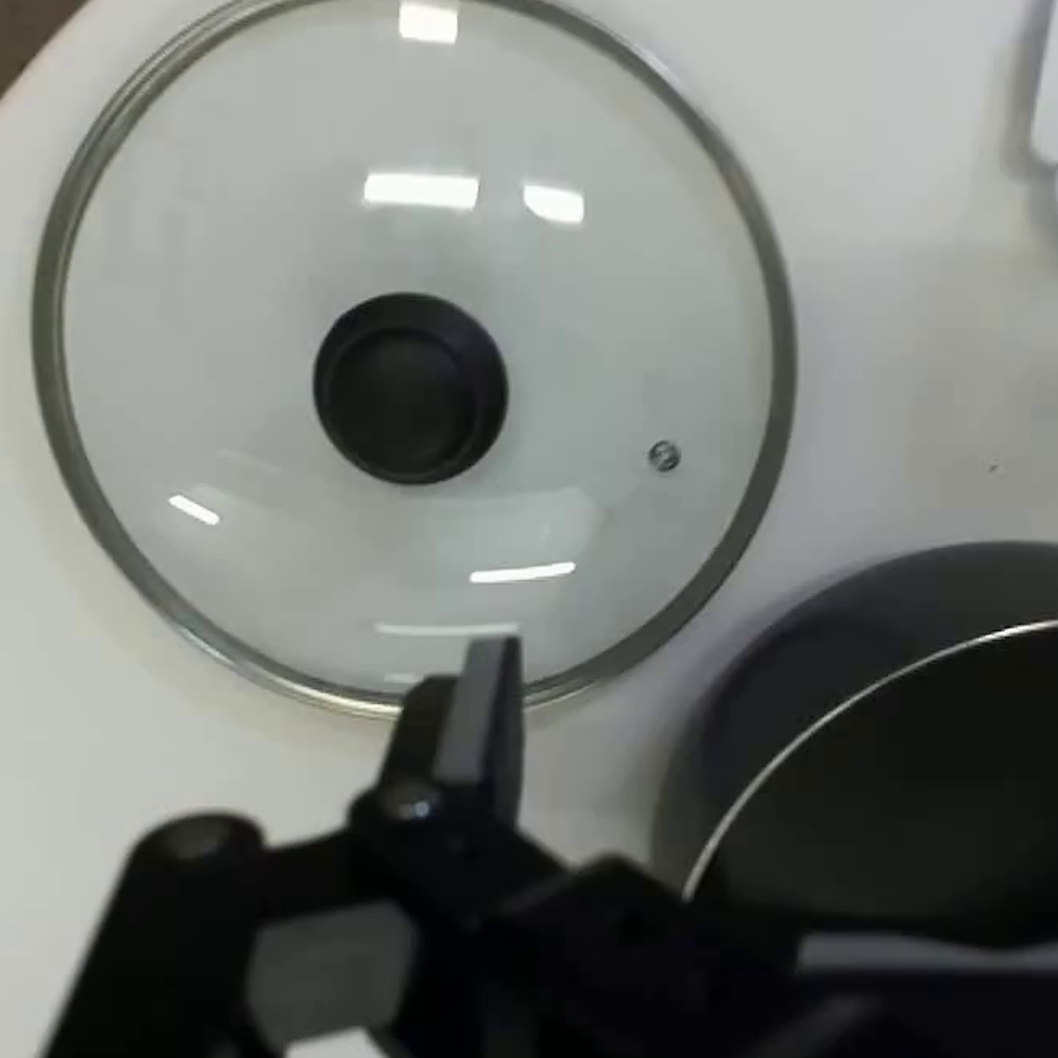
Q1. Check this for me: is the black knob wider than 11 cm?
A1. no

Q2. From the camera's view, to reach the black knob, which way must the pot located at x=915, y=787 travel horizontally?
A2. left

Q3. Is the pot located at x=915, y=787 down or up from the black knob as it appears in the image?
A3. down

